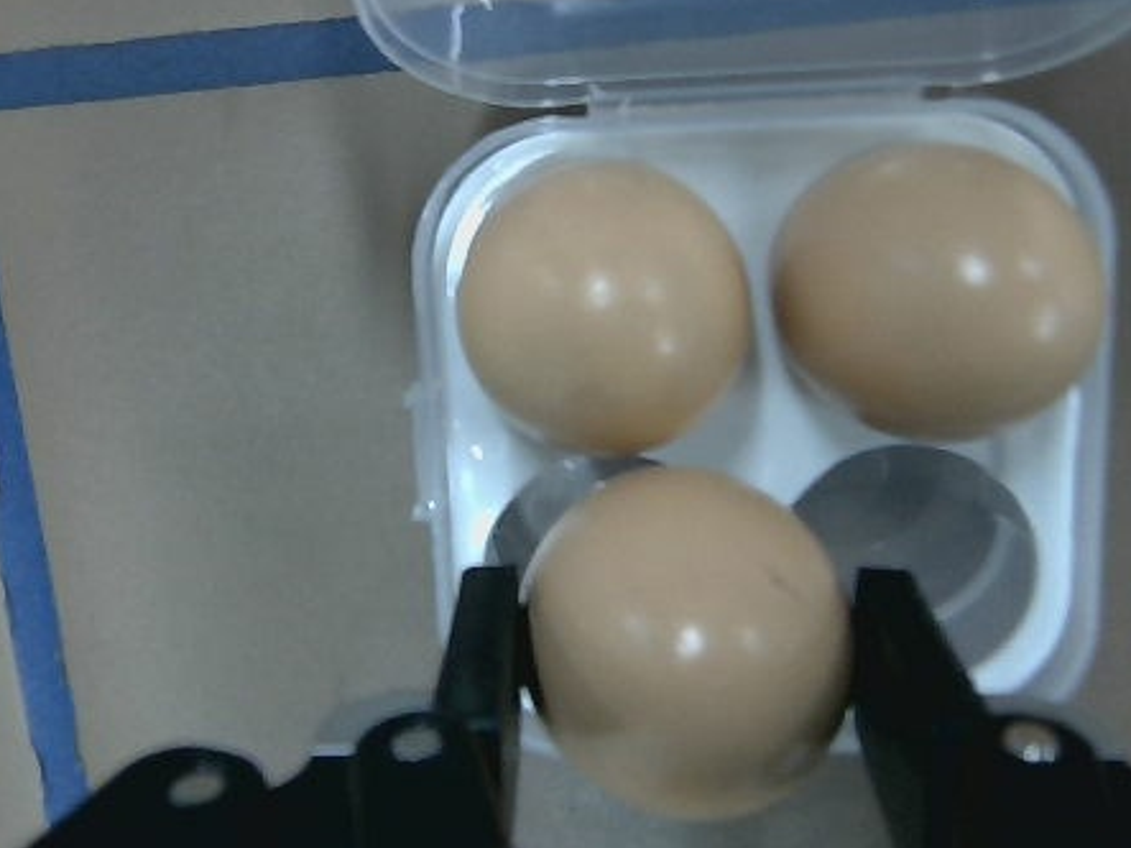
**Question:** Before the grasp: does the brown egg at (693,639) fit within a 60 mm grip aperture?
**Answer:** Yep

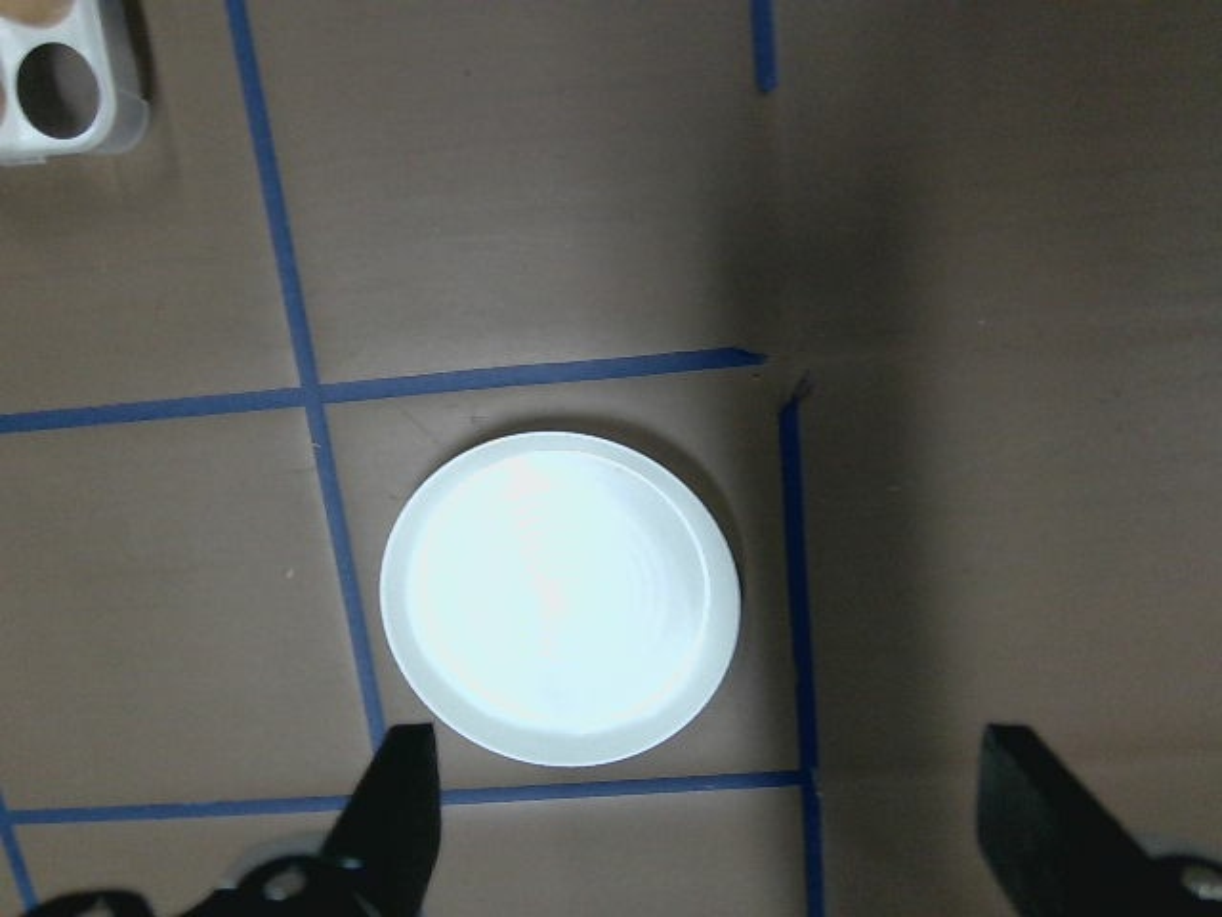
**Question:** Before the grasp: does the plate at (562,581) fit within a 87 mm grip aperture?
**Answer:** Nope

